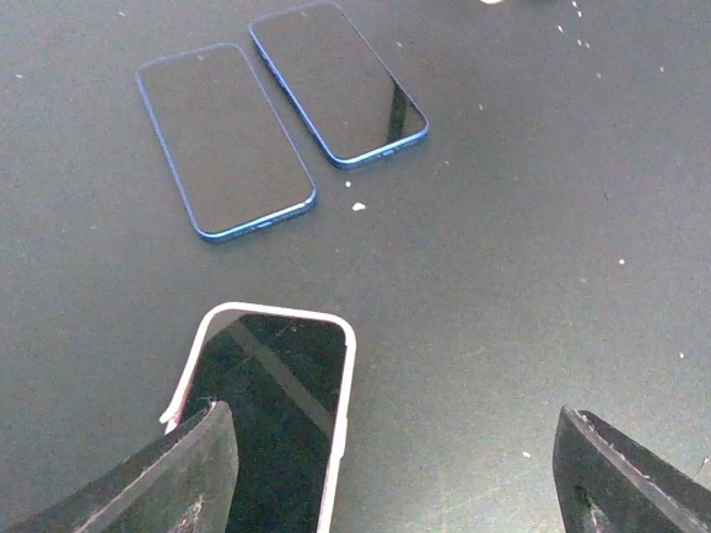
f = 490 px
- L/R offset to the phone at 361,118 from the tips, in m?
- Just about 0.024 meters left.
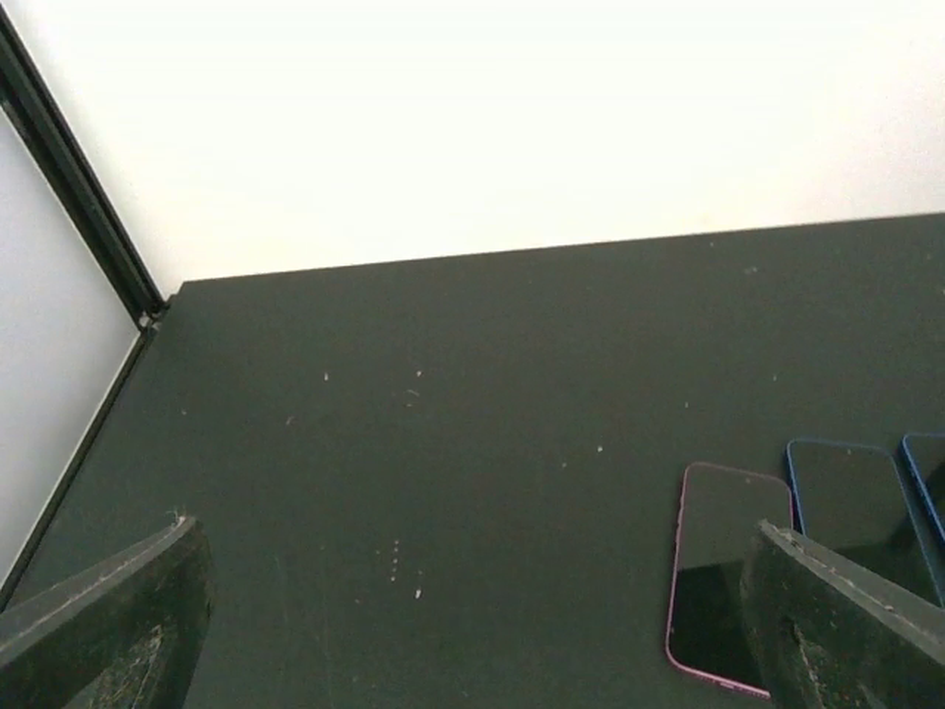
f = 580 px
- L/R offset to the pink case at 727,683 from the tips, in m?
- Just about 0.140 meters right.
